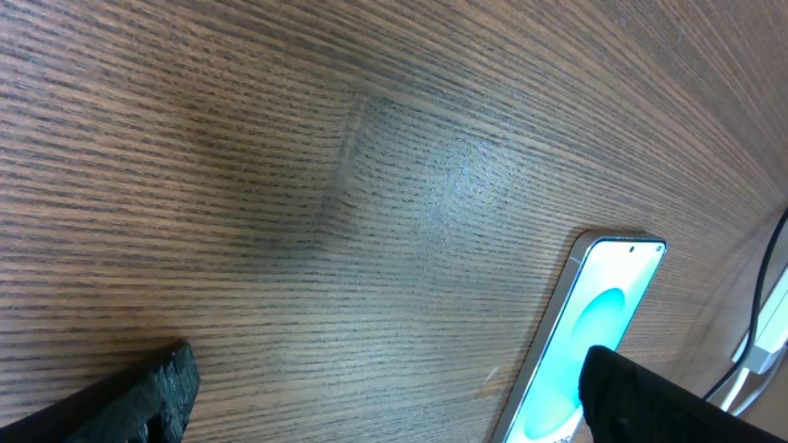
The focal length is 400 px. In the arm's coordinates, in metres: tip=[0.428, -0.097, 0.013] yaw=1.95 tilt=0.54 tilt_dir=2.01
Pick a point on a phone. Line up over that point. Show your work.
Phone: pixel (613, 260)
Spot straight below the gripper: (342, 303)
Gap right in the image: about 0.129 m
Gap up in the image: about -0.018 m, after correcting for the viewing angle (in raw pixels, the point is above the landing spot)
Image right, in the arm's axes = (cos(yaw), sin(yaw)) = (cos(1.95), sin(1.95)) = (-0.370, 0.929)
Image up, in the arm's axes = (-sin(yaw), cos(yaw)) = (-0.929, -0.370)
Move = gap right * image right + gap up * image up = 0.129 * (-0.370, 0.929) + (-0.018) * (-0.929, -0.370) = (-0.031, 0.127) m
Target = tip + move = (0.428, -0.097) + (-0.031, 0.127) = (0.397, 0.030) m
Length of the move = sqrt((-0.031)^2 + 0.127^2) = 0.131 m
Lined up before the move (within 0.02 m)? 0.131 >= 0.02, so no
